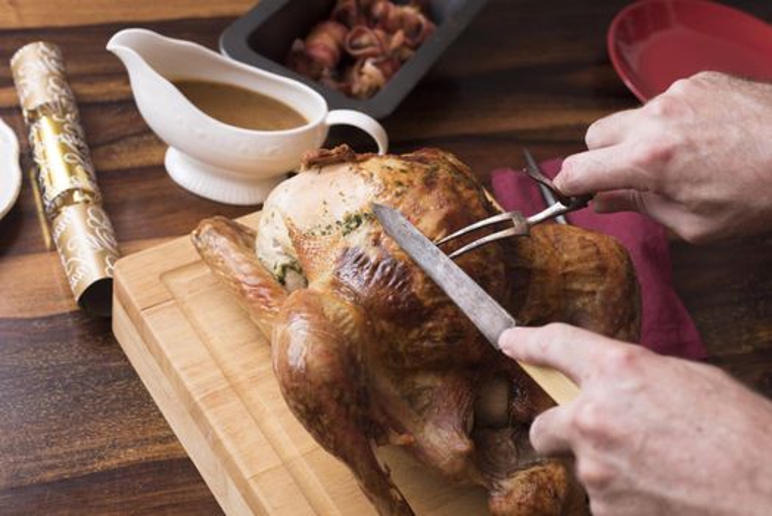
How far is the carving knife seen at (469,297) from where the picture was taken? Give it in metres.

It's about 0.941 metres away.

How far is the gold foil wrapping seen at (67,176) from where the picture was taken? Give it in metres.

It's about 1.174 metres away.

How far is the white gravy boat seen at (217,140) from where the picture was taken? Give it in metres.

It's about 1.170 metres away.

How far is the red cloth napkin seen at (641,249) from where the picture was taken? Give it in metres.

It's about 1.215 metres away.

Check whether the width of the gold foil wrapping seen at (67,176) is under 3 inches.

Yep.

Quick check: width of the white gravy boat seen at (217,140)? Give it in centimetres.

About 10.0 centimetres across.

